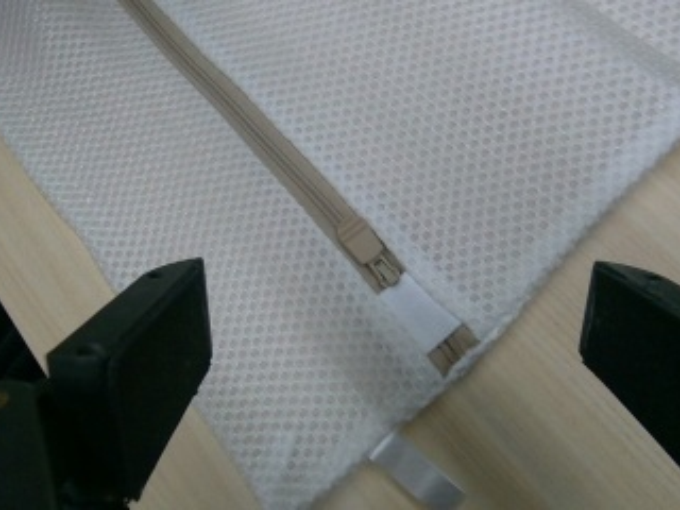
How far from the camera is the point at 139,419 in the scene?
0.069m

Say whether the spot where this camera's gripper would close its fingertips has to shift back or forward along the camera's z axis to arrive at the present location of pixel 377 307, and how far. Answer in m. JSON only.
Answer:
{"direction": "forward", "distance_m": 0.045}

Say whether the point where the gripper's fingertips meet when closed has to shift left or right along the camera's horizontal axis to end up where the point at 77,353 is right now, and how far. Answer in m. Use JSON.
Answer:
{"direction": "left", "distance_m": 0.047}

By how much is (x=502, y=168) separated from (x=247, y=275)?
0.318 feet

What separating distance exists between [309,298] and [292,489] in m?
0.064

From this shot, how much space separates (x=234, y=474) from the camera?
158 millimetres

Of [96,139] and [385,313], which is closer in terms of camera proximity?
[385,313]

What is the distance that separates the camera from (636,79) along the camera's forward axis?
0.151 m

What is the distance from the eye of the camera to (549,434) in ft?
0.464

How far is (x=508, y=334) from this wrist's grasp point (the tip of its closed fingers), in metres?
0.059

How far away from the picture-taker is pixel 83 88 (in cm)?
19.6

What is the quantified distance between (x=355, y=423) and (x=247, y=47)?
14.8 cm

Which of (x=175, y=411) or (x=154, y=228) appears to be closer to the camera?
(x=175, y=411)

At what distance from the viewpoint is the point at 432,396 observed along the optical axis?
0.491 feet

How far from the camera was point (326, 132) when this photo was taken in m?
0.171

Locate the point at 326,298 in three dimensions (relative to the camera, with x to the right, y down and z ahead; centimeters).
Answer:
(-0.5, 1.5, 16.2)

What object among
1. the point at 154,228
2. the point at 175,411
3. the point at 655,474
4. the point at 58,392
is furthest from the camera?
the point at 154,228

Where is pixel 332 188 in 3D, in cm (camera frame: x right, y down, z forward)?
(-0.3, -2.4, 16.7)

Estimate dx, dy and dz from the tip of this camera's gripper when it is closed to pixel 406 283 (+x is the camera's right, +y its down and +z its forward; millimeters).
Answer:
(11, 1, 44)

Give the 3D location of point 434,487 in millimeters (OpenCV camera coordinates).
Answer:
(30, 73, 144)

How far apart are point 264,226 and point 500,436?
10.7cm

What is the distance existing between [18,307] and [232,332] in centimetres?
9.1

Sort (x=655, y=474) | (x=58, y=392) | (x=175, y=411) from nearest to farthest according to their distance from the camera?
1. (x=58, y=392)
2. (x=175, y=411)
3. (x=655, y=474)

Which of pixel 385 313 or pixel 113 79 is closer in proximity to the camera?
pixel 385 313

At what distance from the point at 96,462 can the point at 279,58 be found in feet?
0.513

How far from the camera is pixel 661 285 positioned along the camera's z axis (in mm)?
80

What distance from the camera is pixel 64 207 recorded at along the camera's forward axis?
0.188 meters
